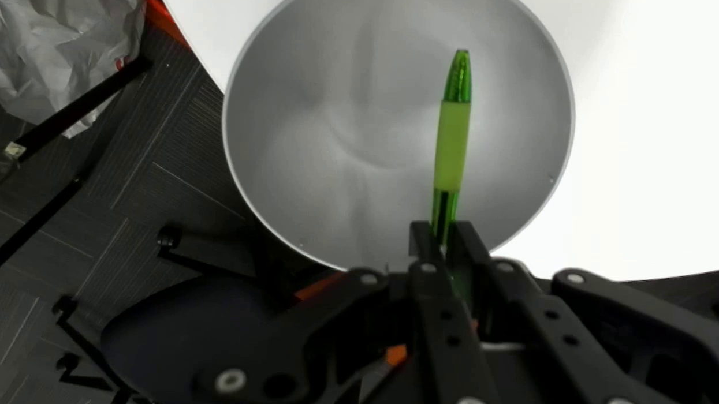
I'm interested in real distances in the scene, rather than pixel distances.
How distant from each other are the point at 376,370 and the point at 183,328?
2.755 ft

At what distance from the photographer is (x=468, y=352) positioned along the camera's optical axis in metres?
0.08

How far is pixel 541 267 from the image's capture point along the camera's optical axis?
346 mm

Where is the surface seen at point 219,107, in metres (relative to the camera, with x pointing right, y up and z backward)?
(-0.347, 0.236, -1.057)

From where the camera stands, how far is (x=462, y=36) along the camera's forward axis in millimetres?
228

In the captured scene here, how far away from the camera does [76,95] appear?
86.2cm

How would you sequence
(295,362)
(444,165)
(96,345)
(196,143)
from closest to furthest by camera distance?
(295,362) → (444,165) → (196,143) → (96,345)

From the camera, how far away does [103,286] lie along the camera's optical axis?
1475 millimetres

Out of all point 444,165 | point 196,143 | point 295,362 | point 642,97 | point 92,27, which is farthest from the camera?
point 196,143

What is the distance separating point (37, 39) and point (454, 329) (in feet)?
2.97

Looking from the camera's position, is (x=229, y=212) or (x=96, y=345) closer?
(x=229, y=212)

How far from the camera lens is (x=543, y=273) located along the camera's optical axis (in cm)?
34.9

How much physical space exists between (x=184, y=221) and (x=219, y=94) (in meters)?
0.44

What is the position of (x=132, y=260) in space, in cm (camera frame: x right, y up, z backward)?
(-74.1, -19.2, -139.1)

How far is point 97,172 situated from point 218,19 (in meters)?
1.17

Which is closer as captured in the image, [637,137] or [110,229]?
[637,137]

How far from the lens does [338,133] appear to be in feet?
0.86

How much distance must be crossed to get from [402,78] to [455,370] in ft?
0.68

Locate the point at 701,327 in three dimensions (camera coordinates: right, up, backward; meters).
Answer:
(0.080, -0.029, -0.099)

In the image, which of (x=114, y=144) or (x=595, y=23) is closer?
(x=595, y=23)

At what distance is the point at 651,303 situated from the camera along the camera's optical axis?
10.8cm

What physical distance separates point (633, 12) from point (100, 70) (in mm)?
945

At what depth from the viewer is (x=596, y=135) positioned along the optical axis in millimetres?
274
